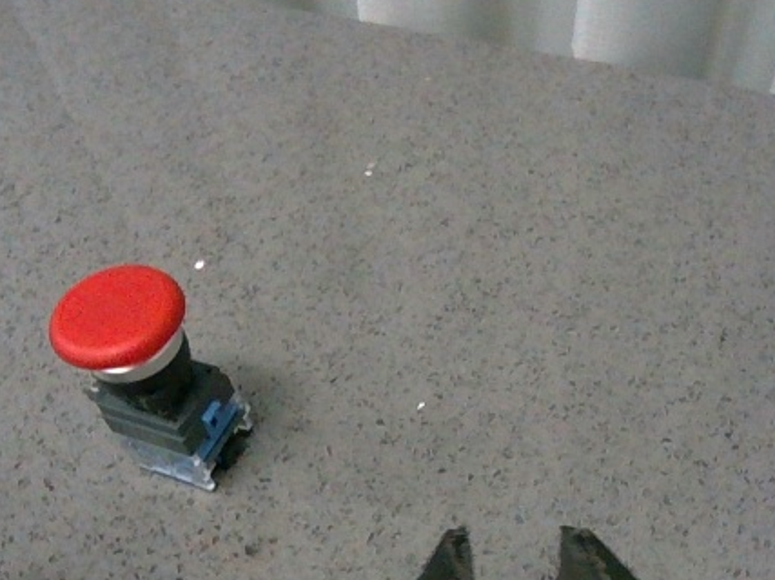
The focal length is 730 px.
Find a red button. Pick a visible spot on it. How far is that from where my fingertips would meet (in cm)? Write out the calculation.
Where the fingertips would meet: at (489, 551), depth: about 10.0 cm
Red button: at (124, 312), depth: about 21.2 cm
Forward = object depth - fingertip depth = 21.2 - 10.0 = 11.2 cm
Right of the fingertips: about -9.9 cm
Down from the fingertips: about -4.5 cm
Straight-line distance = sqrt(forward^2 + right^2 + down^2) = sqrt(11.2^2 + (-9.9)^2 + (-4.5)^2) = 15.6 cm
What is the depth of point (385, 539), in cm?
24.8
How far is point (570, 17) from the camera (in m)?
0.438
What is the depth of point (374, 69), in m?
0.423
